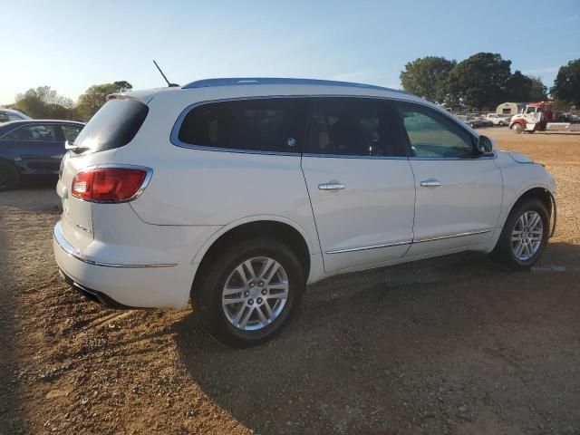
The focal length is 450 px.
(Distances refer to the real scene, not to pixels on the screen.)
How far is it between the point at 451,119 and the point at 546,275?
191 centimetres

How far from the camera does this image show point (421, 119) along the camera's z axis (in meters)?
4.04

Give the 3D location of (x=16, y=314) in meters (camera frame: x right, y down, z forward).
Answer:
(-2.19, 0.78, 3.64)

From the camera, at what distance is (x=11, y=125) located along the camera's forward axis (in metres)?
9.18

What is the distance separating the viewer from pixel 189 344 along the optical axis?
3.25 metres

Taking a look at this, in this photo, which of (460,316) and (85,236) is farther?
(460,316)

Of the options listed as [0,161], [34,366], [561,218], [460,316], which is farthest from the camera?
[0,161]

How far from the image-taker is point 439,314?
12.3 ft

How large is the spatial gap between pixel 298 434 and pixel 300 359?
0.73m

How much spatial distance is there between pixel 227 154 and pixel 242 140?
0.57 feet

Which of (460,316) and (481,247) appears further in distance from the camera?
(481,247)

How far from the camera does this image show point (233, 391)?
2.74m

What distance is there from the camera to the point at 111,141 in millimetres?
2844

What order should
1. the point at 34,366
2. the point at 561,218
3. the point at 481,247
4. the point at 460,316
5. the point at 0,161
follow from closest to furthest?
the point at 34,366 < the point at 460,316 < the point at 481,247 < the point at 561,218 < the point at 0,161

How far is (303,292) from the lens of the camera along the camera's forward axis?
335cm

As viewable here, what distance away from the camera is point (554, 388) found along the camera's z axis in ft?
9.05

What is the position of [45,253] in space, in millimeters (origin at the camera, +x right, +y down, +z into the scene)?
(-2796, 410, 5188)

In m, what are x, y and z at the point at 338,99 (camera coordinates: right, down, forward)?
(0.38, -0.92, 3.53)

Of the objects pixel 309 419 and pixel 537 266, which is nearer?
pixel 309 419

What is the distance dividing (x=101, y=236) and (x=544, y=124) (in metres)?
42.5

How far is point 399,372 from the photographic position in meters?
2.92

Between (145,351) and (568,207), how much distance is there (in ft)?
24.4

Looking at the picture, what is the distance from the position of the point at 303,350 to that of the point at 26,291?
2.63 m
